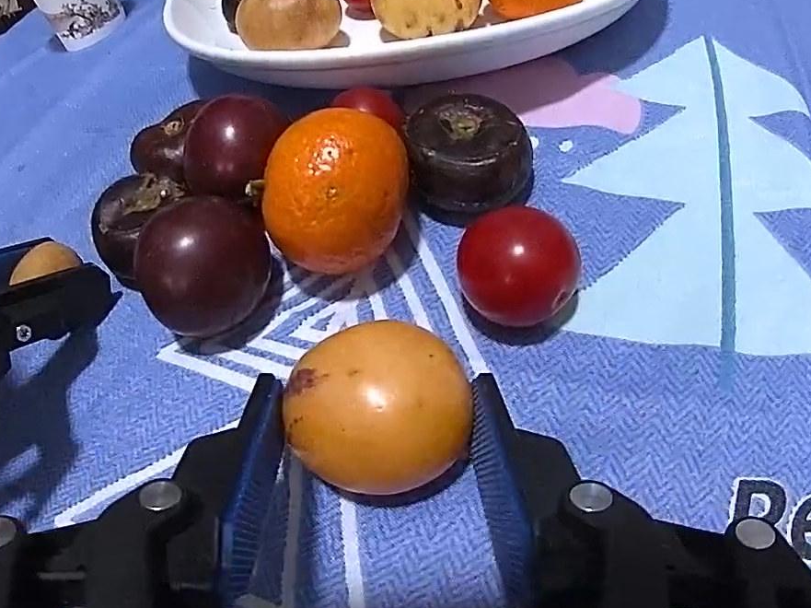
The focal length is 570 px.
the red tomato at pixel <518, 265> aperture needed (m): 0.030
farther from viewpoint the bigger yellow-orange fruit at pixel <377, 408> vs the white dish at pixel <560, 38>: white dish
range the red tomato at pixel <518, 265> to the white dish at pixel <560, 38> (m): 0.104
